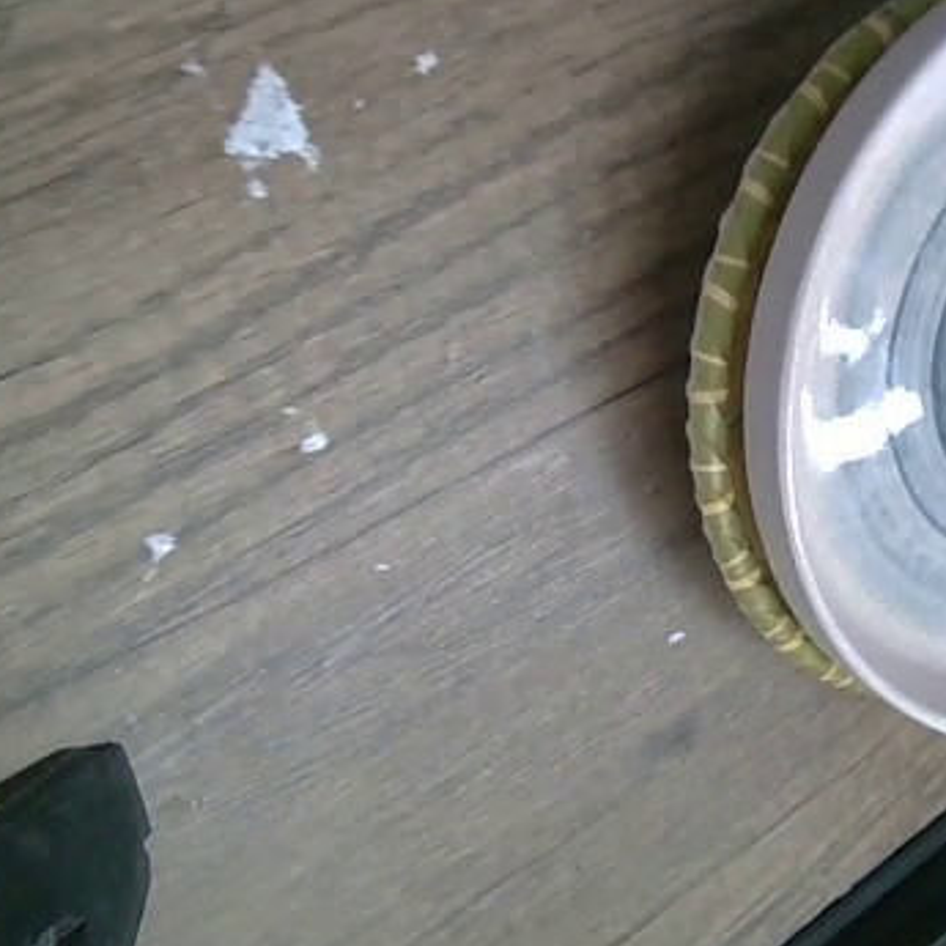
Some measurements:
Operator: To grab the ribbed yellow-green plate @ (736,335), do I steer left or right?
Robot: Right
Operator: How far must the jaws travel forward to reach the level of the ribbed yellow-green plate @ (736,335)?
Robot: 13.1 cm
